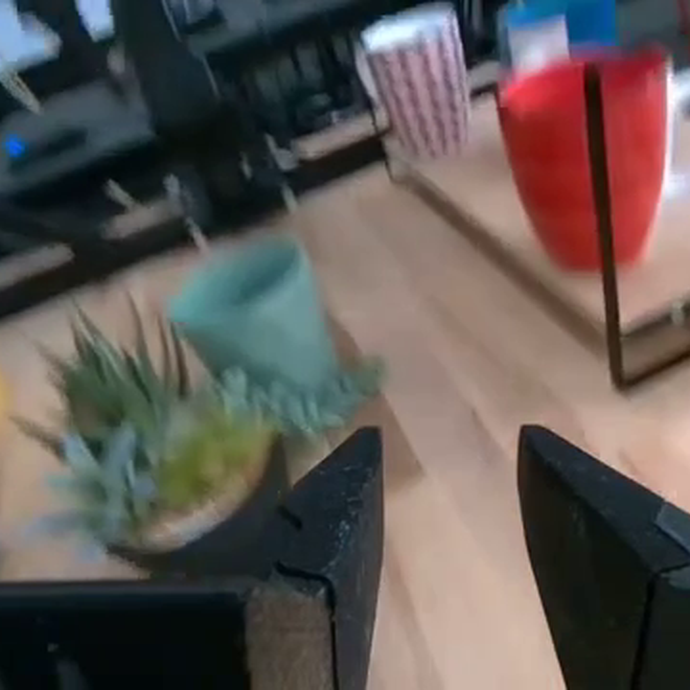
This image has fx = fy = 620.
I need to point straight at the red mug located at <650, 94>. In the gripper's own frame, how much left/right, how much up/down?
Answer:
To line the gripper up with the red mug located at <650, 94> in its own frame, it should move 0.108 m to the right and 0.064 m up.
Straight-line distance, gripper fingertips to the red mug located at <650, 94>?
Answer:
Measured from the fingertips, the red mug located at <650, 94> is 0.251 m away.
